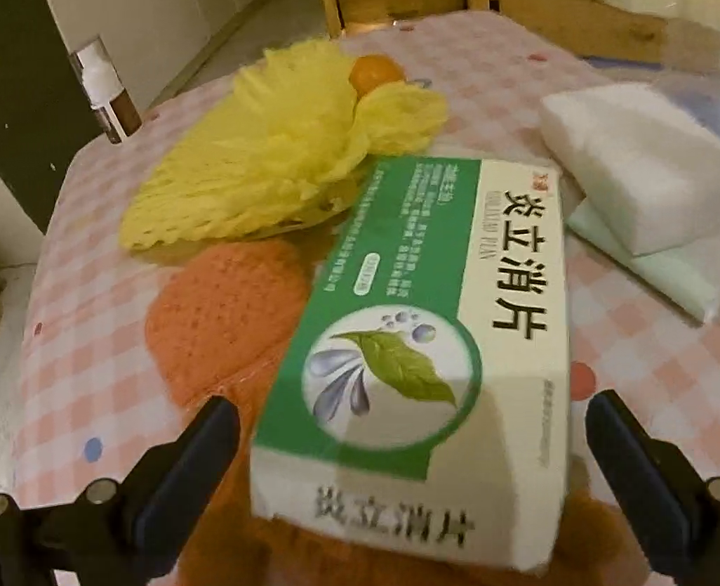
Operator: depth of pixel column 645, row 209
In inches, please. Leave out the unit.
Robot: 4.9
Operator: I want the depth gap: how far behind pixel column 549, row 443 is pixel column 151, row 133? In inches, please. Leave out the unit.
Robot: 8.3
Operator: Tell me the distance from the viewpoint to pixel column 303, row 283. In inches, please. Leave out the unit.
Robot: 6.5
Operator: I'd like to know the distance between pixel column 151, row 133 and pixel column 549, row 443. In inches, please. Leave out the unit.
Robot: 13.5
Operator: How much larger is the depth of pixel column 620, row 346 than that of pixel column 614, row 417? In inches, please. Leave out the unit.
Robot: 2.0
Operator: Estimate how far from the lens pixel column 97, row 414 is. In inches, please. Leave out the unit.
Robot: 6.4
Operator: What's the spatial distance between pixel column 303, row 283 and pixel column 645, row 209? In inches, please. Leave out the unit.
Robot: 5.1
